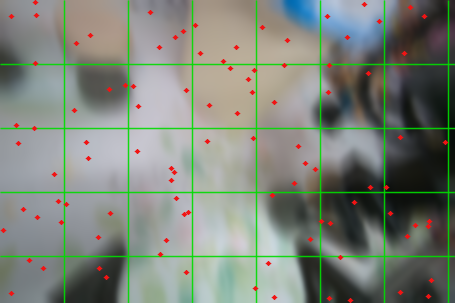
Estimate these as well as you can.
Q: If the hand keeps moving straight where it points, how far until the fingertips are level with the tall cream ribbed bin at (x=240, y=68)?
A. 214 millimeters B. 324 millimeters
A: A
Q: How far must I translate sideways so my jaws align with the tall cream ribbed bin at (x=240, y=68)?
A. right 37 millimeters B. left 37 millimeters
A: A
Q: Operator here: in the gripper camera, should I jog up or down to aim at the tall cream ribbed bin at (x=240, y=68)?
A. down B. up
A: B
